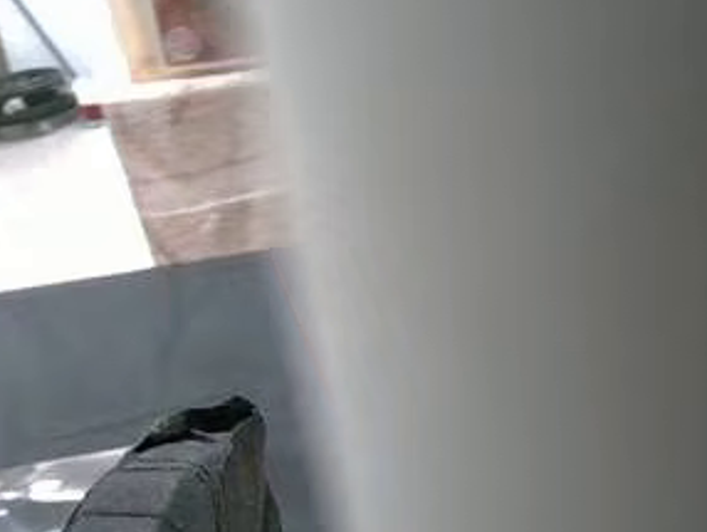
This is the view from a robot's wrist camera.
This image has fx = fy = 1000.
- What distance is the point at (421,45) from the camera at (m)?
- ~0.052 m.
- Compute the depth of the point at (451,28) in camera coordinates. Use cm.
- ~5.0 cm.
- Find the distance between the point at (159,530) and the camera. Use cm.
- ~7.6 cm.
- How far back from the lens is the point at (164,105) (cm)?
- ~96.7 cm.
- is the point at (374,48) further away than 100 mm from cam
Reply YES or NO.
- NO.
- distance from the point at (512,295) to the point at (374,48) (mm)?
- ~15 mm.
